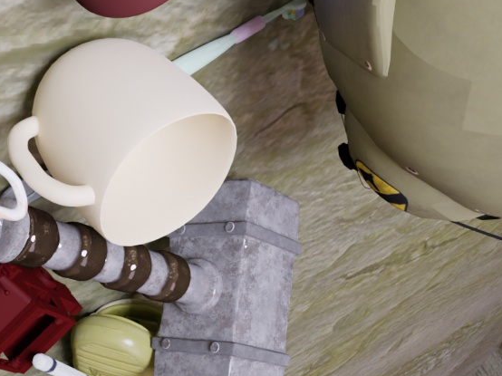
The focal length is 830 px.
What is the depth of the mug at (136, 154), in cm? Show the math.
Endpoints: (39, 83), (213, 197)
True size ≈ 12.0 cm
Apparent size = √((213 - 39)² + (197 - 83)²) = 208 px
Distance = focal length × true size / apparent size = 830 × 12.0 / 208 = 47.9 cm
